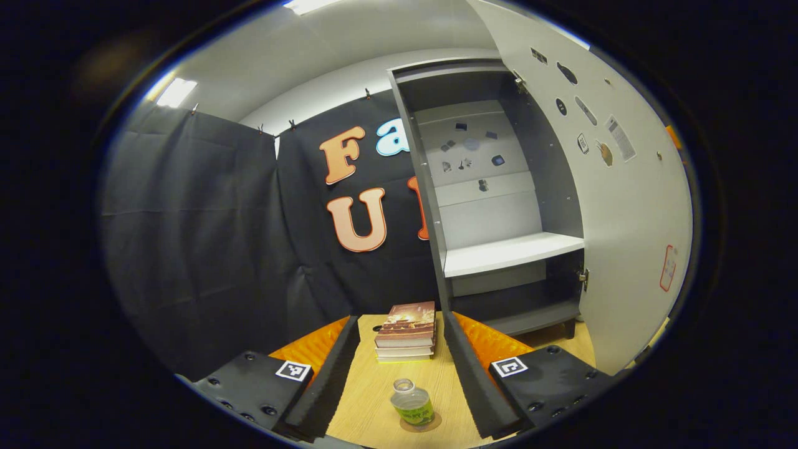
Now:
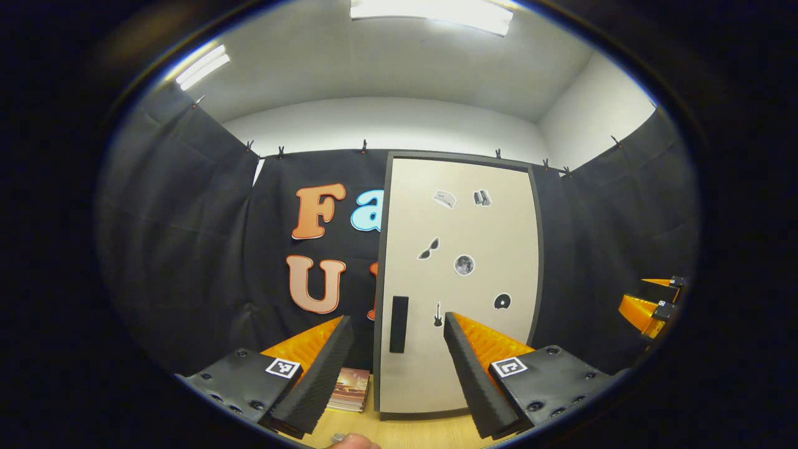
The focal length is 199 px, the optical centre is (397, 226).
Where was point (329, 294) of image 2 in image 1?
[376, 225]
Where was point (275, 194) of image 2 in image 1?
[299, 157]
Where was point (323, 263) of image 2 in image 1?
[362, 195]
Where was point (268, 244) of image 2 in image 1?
[305, 199]
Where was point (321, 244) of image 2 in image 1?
[355, 181]
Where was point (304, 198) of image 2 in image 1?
[328, 149]
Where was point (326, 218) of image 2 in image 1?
[354, 156]
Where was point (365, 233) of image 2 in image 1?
[393, 157]
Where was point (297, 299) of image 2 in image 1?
[346, 243]
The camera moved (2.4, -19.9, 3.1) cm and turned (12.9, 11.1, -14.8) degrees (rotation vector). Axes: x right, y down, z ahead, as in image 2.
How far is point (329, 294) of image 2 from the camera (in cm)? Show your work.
In image 1: (376, 225)
Lens distortion: too large to triangulate
Depth ≈ 79.3 cm
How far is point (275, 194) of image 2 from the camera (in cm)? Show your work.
In image 1: (299, 157)
Lens distortion: too large to triangulate
Depth ≈ 94.7 cm
